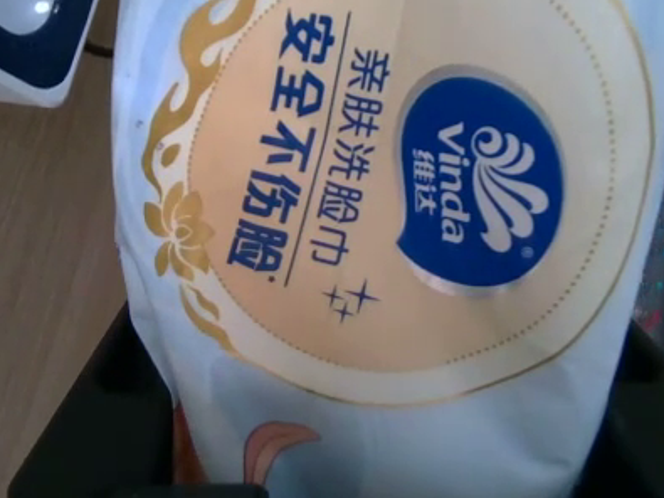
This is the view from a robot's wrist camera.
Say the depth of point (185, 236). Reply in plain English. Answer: The camera is separated from point (185, 236) by 3 inches.
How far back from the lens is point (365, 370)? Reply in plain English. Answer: Point (365, 370) is at a depth of 3 inches.
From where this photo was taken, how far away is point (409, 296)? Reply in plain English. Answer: The estimated depth of point (409, 296) from the camera is 3 inches.
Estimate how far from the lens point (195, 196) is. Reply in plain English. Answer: Point (195, 196) appears at a camera distance of 3 inches.
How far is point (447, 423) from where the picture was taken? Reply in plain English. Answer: Point (447, 423) lies at roughly 3 inches from the camera.
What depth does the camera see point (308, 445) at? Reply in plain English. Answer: From where the picture was taken, point (308, 445) is about 3 inches away.
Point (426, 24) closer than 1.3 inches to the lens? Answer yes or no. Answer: no
